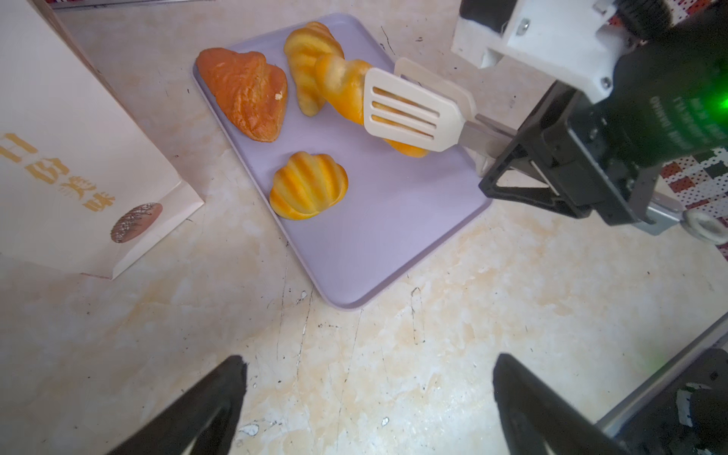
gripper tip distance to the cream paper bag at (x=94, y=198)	9 in
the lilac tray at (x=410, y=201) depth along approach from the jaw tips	10 in
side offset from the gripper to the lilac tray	right 2 in
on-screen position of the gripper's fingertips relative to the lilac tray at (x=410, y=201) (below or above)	below
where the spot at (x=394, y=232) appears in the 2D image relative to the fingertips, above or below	above
